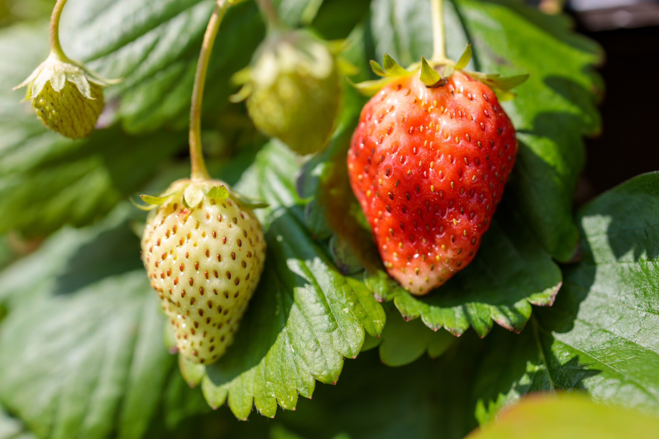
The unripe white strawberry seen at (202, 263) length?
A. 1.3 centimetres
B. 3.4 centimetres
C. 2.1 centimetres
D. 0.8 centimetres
B
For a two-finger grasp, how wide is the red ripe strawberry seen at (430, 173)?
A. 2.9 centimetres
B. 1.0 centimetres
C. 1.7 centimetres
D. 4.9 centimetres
A
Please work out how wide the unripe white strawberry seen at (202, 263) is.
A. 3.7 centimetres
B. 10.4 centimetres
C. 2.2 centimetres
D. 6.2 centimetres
C
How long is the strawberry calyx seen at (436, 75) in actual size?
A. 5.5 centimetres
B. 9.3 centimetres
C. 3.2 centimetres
C
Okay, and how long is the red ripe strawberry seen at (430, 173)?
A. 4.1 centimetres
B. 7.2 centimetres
A
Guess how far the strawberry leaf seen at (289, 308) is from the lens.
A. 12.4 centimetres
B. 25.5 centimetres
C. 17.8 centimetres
A
